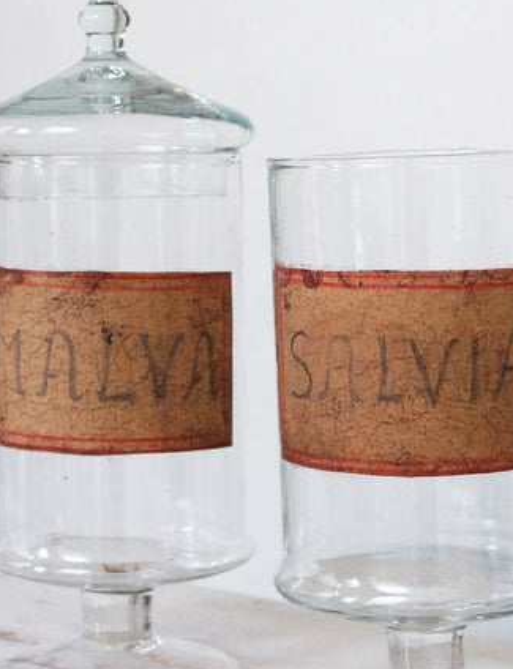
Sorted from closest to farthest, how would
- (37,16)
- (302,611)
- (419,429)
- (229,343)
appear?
1. (419,429)
2. (229,343)
3. (302,611)
4. (37,16)

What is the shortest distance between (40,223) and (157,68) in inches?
13.3

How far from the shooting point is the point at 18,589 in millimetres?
923

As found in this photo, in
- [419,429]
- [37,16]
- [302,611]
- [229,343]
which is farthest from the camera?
[37,16]

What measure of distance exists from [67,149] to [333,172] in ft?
0.54

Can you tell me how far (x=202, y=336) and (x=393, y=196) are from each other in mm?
133

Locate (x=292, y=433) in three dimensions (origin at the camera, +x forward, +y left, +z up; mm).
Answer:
(657, -16, -42)

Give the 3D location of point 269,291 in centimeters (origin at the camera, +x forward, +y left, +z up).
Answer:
(103, -1, 3)

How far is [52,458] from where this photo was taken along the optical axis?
749 mm

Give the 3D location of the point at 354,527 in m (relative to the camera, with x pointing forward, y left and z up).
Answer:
(0.64, -0.04, -0.08)

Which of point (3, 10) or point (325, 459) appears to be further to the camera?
point (3, 10)

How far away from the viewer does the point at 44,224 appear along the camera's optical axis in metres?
0.74

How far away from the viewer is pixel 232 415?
2.41 ft

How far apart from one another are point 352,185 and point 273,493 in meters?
0.43

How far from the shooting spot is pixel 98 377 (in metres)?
0.70

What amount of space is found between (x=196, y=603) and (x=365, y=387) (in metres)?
0.32

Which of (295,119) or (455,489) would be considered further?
(295,119)

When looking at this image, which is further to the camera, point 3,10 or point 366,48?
point 3,10

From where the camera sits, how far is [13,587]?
0.93 metres

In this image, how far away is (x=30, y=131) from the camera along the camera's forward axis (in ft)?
2.41

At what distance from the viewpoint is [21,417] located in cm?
71

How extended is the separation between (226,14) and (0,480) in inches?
15.4

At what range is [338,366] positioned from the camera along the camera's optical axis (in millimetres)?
628
